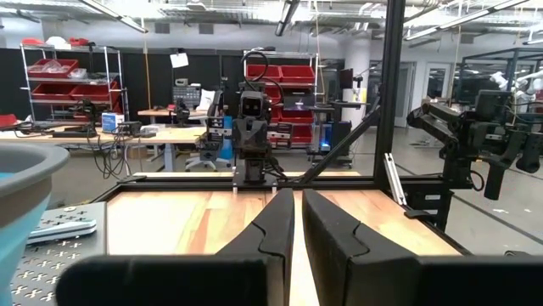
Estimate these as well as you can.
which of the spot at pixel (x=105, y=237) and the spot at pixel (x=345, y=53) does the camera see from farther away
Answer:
The spot at pixel (x=345, y=53).
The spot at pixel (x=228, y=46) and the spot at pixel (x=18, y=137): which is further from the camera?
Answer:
The spot at pixel (x=228, y=46).
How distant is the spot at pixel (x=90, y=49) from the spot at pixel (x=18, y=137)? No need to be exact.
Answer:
Roughly 3.2 m.
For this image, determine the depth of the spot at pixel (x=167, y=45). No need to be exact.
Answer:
Roughly 4.8 m.
